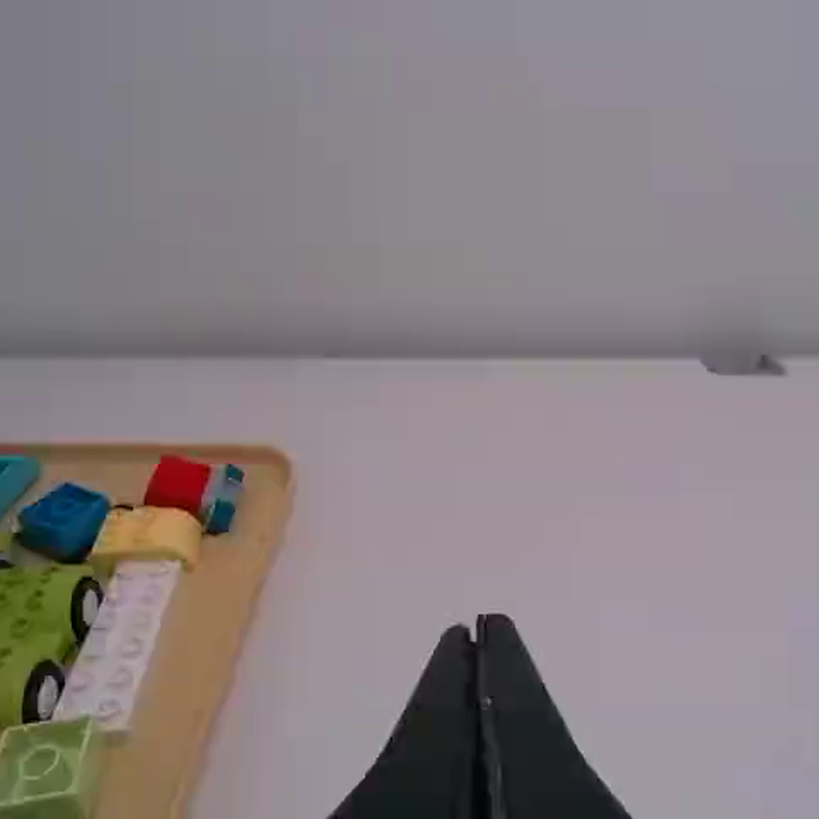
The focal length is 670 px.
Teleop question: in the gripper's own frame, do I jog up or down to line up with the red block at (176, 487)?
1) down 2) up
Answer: 1
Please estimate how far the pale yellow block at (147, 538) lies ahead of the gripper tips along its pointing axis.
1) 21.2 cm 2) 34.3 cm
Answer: 1
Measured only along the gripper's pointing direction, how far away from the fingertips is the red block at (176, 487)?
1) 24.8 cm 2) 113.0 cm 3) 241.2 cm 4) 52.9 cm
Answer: 1
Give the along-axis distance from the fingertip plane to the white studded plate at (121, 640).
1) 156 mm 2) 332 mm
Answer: 1
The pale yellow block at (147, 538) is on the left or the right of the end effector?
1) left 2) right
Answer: 1
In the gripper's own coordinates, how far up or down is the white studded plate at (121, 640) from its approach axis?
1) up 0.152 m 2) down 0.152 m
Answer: 2
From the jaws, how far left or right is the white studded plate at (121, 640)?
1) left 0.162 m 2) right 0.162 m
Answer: 1
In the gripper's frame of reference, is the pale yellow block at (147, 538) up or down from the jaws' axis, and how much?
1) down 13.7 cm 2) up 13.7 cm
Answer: 1
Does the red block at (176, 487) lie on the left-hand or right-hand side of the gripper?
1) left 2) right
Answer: 1
